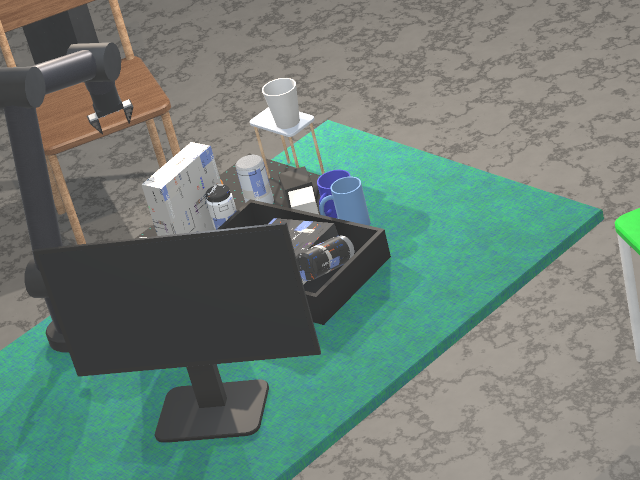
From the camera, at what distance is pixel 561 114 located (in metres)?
6.349

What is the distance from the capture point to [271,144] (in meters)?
6.590

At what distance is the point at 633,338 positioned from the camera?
516.9 centimetres

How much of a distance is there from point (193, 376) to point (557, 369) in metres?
1.679

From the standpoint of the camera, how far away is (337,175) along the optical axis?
173.47 inches

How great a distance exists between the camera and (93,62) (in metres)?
4.170

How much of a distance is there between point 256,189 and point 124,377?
0.626 metres

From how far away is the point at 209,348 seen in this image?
3782 mm

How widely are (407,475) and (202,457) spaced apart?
134.6 cm

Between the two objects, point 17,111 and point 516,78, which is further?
point 516,78

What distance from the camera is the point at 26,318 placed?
6.019 meters

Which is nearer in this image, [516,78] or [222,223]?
[222,223]

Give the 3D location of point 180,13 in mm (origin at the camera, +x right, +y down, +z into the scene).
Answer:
(-555, -901, 7590)

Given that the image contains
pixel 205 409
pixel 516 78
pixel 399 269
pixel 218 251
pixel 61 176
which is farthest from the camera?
pixel 516 78

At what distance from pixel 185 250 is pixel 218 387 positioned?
0.347 m

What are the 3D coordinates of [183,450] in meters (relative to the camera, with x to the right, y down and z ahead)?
(-0.272, 0.419, 3.803)

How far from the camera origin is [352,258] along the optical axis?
4.100 meters
